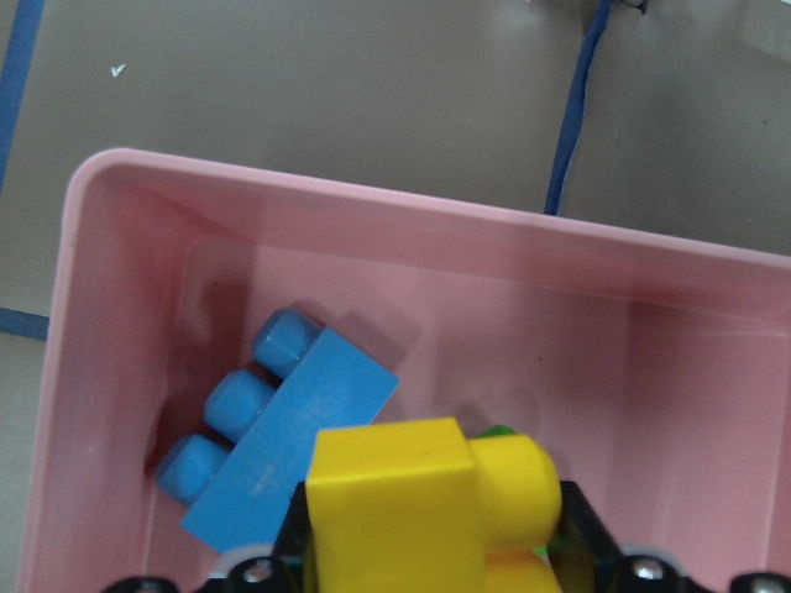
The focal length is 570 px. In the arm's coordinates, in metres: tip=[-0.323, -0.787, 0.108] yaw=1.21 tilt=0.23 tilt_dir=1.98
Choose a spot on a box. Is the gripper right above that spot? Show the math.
Box: at (633, 349)
Spot straight below the gripper: (443, 504)
Gap right in the picture ~ 0.121 m
Gap up in the picture ~ 0.037 m
Picture right, in the arm's axes = (cos(yaw), sin(yaw)) = (cos(1.21), sin(1.21)) = (0.353, 0.936)
Picture up, in the arm's axes = (-sin(yaw), cos(yaw)) = (-0.936, 0.353)
Move = gap right * picture right + gap up * picture up = 0.121 * (0.353, 0.936) + 0.037 * (-0.936, 0.353) = (0.008, 0.126) m
New position = tip + move = (-0.323, -0.787) + (0.008, 0.126) = (-0.315, -0.661) m
Length of the move = sqrt(0.008**2 + 0.126**2) = 0.126 m
Lined up (within 0.02 m)? 0.126 >= 0.02, so no
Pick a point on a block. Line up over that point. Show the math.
Block: at (334, 386)
Spot straight below the gripper: (443, 504)
Gap right in the picture ~ -0.026 m
Gap up in the picture ~ 0.027 m
Picture right, in the arm's axes = (cos(yaw), sin(yaw)) = (cos(1.21), sin(1.21)) = (0.353, 0.936)
Picture up, in the arm's axes = (-sin(yaw), cos(yaw)) = (-0.936, 0.353)
Move = gap right * picture right + gap up * picture up = -0.026 * (0.353, 0.936) + 0.027 * (-0.936, 0.353) = (-0.034, -0.015) m
New position = tip + move = (-0.323, -0.787) + (-0.034, -0.015) = (-0.357, -0.802) m
Length of the move = sqrt((-0.034)**2 + (-0.015)**2) = 0.037 m
Already lined up (within 0.02 m)? 0.037 >= 0.02, so no
